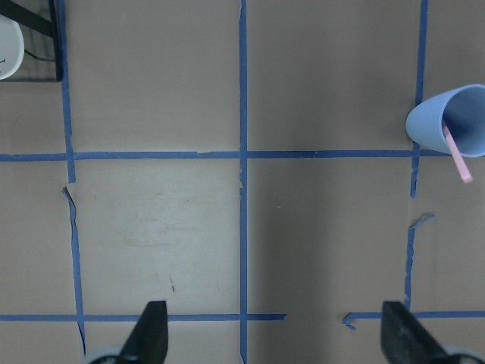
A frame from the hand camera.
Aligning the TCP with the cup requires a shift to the right.
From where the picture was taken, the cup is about 44.0 cm away.
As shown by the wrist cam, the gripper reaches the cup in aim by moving up.
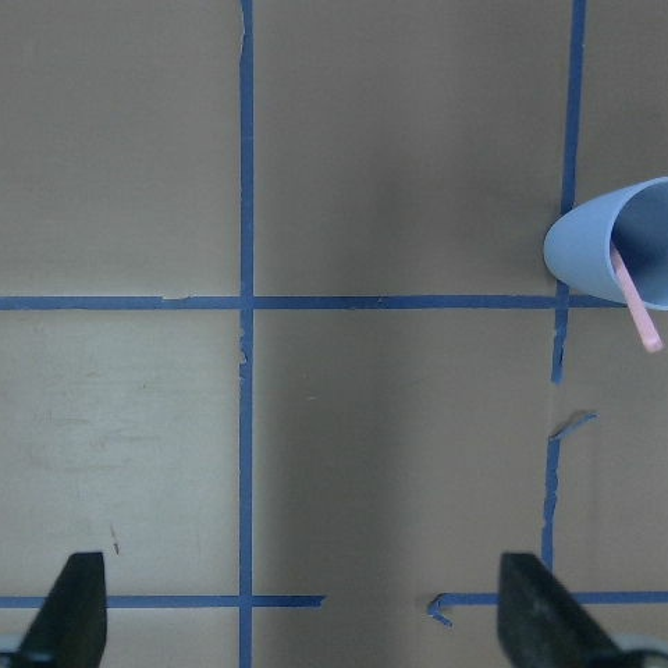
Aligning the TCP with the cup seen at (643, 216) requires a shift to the right.
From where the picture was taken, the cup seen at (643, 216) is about 43.8 cm away.
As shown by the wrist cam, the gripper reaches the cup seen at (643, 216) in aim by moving up.
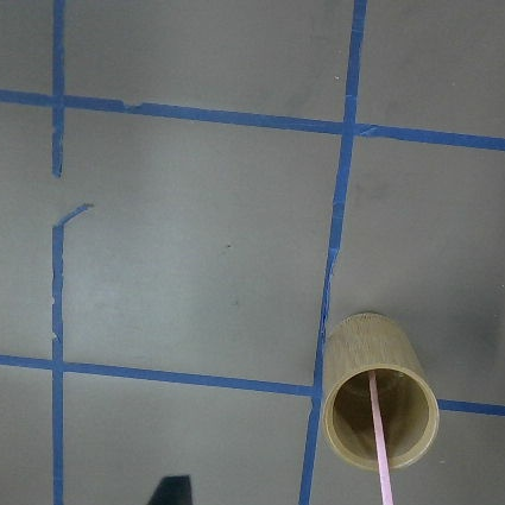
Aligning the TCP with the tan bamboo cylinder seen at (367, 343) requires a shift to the right.
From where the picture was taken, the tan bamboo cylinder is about 41.6 cm away.
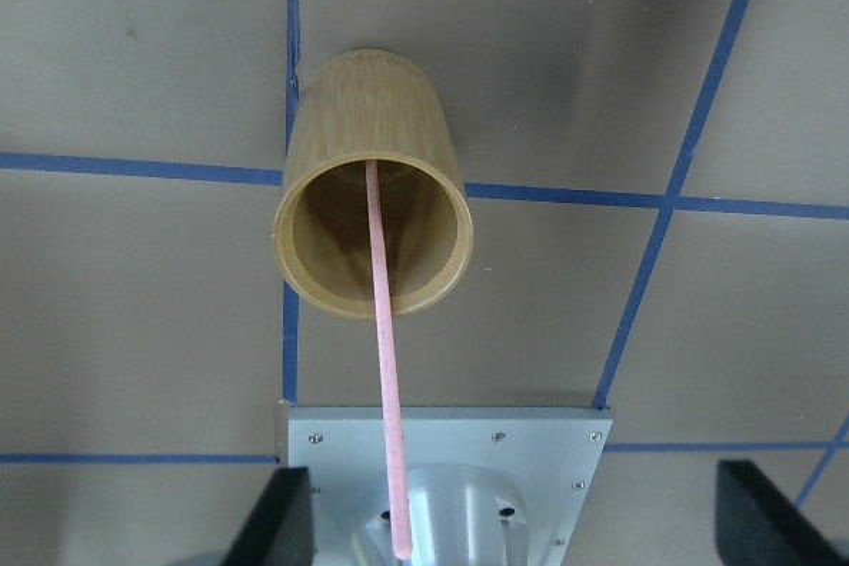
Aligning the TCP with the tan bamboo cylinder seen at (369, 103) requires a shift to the left.
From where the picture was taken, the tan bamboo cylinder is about 28.8 cm away.
